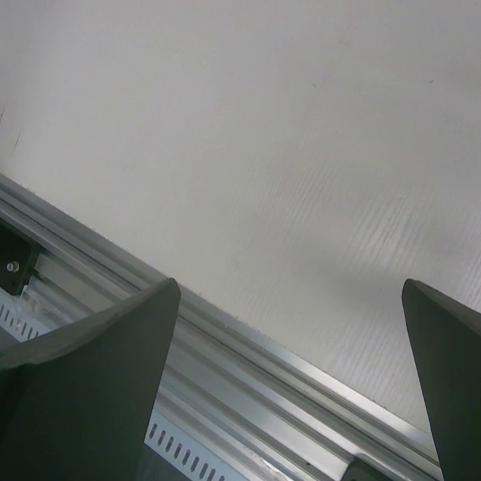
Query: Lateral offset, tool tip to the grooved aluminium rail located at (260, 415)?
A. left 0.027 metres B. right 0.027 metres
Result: A. left 0.027 metres
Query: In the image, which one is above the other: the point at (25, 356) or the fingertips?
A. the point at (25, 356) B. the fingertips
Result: B. the fingertips
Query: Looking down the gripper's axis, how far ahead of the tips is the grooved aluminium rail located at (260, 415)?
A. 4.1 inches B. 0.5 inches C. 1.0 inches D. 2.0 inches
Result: C. 1.0 inches
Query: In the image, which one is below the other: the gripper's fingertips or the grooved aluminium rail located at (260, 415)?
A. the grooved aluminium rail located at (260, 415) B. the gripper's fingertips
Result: A. the grooved aluminium rail located at (260, 415)
